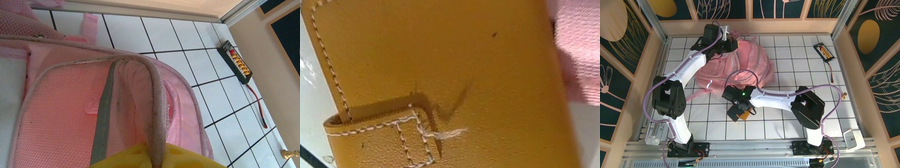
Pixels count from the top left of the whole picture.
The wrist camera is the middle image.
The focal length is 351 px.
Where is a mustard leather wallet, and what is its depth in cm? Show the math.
Pixel: (450, 102)
Edges: (326, 135), (562, 83)
Size in the image = √((562 − 326)² + (135 − 83)²) = 242 px
Physical size ≈ 7.9 cm
Depth = focal length × physical size / size in the image = 351 × 7.9 / 242 = 11.5 cm
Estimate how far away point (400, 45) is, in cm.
10.9
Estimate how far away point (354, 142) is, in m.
0.112
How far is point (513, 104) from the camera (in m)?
0.114
